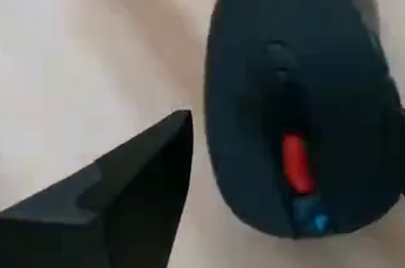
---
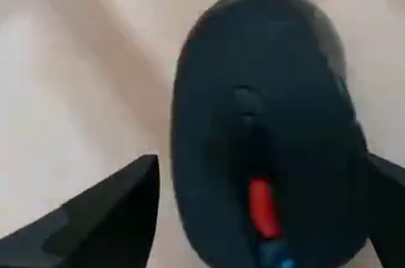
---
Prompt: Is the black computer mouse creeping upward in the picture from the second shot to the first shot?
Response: Yes

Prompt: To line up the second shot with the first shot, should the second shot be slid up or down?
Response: Up

